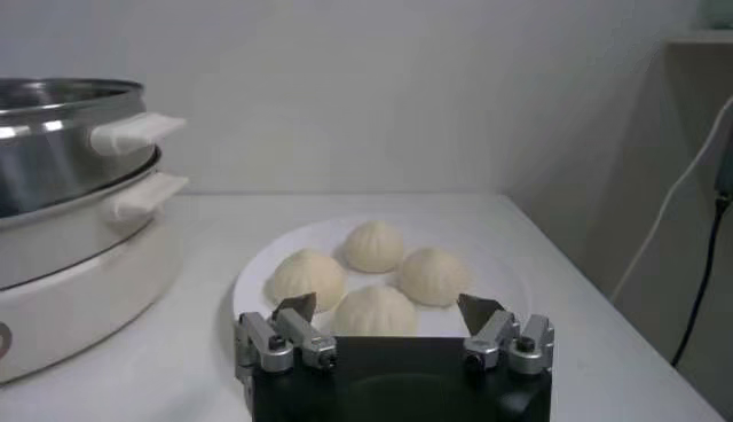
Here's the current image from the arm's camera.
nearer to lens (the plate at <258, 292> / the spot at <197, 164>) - The plate at <258, 292>
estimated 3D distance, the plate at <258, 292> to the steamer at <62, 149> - 213 millimeters
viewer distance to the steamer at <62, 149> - 276 millimeters
